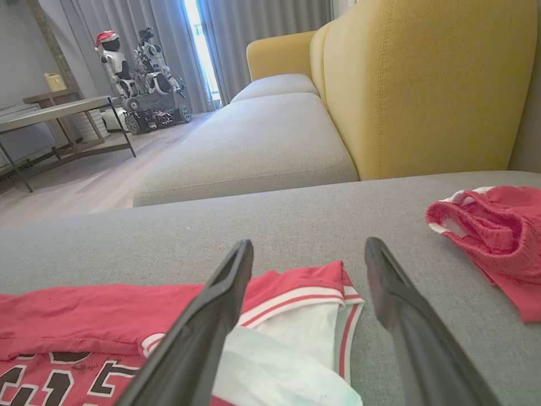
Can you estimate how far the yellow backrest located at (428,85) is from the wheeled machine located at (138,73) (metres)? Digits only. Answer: 3.61
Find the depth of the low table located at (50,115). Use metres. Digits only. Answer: 2.01
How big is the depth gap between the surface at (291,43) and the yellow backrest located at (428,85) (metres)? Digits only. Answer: 2.11
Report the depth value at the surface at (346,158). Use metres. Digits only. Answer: 0.68
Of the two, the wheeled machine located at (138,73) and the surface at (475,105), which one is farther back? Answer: wheeled machine located at (138,73)
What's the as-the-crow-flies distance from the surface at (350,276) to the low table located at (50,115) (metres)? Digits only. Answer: 2.40
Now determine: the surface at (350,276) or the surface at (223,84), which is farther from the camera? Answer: surface at (223,84)
